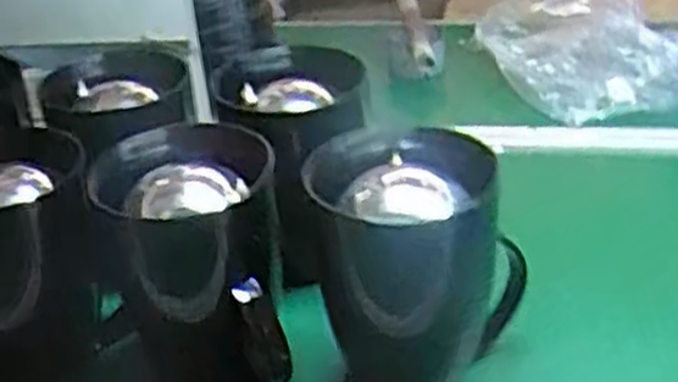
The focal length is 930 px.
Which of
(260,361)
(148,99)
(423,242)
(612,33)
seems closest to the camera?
(423,242)

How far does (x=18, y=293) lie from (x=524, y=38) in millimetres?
791

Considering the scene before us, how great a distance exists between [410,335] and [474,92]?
2.227ft

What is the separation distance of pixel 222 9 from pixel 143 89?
316mm

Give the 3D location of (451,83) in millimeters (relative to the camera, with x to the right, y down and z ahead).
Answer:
(159, -151, 1307)

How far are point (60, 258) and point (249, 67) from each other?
0.824 ft

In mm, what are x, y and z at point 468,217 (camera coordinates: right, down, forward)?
(88, 18, 631)

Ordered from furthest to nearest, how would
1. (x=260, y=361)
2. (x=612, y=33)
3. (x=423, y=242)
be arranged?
(x=612, y=33) → (x=260, y=361) → (x=423, y=242)

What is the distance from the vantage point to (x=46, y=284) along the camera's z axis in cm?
72.0

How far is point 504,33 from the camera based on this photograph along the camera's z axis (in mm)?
1247

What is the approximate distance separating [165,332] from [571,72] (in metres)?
0.647

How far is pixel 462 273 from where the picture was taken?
660 mm

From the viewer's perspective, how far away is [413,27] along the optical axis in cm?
115.2

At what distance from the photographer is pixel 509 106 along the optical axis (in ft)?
4.274

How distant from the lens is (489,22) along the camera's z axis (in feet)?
4.052

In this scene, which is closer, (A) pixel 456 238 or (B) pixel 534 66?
(A) pixel 456 238

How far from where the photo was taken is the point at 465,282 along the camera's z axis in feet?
2.177

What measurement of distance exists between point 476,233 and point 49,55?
0.686 metres

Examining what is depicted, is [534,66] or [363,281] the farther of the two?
[534,66]

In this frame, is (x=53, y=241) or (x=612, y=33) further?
(x=612, y=33)

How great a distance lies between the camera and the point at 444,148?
2.303 ft

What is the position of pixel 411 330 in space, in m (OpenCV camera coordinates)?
(0.053, 0.102, 0.682)

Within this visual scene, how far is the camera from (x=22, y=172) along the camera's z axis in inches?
27.15
